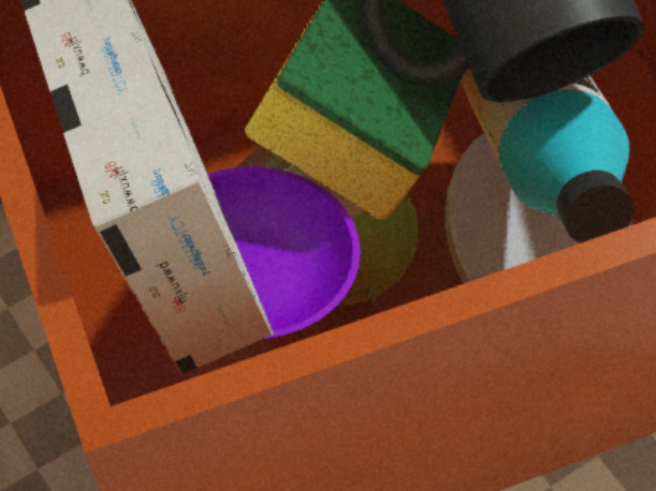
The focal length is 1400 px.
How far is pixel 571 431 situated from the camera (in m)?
0.652

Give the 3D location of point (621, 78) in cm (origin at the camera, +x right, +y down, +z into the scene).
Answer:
(16.9, -9.6, 81.1)

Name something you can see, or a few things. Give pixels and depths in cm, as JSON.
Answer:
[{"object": "sponge", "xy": [357, 101], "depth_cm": 59.6}, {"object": "mug", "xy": [512, 6], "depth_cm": 57.1}, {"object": "box", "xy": [135, 151], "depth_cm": 49.4}]

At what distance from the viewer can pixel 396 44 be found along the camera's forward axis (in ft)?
2.038

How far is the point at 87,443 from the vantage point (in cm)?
46.7

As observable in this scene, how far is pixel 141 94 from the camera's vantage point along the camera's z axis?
20.17 inches

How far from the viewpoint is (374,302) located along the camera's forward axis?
2.276 feet

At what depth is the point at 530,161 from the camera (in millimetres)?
621

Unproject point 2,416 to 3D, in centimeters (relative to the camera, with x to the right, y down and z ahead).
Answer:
(-16.6, 8.7, 70.7)

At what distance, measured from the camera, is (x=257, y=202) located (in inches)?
24.68

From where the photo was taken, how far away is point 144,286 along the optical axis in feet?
1.652
